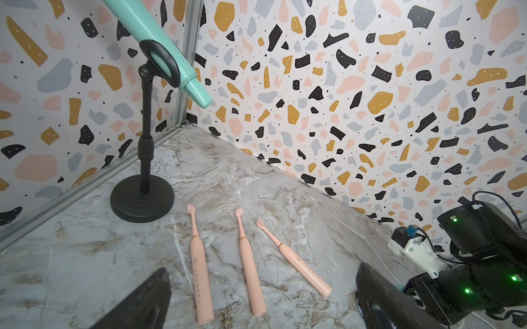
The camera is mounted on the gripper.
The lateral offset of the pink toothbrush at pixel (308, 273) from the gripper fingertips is 10.5 centimetres right.
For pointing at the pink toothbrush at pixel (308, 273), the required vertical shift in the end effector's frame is down.
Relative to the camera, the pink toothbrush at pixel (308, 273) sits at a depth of 40.2 centimetres.
